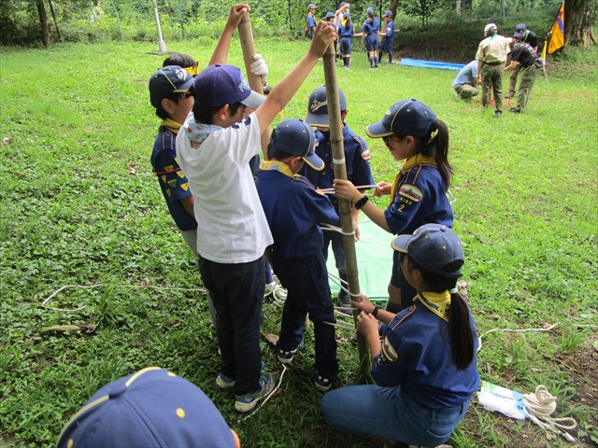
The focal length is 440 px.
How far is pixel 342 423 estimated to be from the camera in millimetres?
2316

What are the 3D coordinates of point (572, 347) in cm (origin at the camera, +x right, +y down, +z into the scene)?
(196, 89, 315)

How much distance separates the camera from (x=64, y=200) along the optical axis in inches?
185

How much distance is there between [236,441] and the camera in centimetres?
117

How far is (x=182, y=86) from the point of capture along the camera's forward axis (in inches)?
98.5

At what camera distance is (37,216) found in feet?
14.1

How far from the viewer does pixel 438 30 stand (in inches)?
760

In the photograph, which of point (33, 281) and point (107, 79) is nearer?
point (33, 281)

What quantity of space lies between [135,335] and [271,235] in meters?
1.48

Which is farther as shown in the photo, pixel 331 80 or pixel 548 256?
pixel 548 256

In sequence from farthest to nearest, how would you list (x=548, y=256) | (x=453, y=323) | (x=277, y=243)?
(x=548, y=256) > (x=277, y=243) > (x=453, y=323)

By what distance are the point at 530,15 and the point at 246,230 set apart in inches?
918

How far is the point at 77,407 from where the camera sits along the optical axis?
2.51m

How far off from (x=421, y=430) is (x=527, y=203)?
14.1 ft

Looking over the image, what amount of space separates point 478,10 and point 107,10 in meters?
17.7

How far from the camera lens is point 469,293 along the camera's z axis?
3.77 m

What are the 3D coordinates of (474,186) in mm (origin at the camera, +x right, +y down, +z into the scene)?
(2364, -511, 5930)

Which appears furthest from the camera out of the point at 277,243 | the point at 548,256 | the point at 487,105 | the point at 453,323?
the point at 487,105

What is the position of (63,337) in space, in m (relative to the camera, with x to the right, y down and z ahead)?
(-1.60, 0.77, 2.98)

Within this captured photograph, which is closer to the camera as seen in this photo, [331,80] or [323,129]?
[331,80]

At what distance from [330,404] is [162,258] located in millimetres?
2195

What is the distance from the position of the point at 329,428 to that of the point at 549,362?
1713 millimetres

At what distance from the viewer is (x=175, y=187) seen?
8.29ft
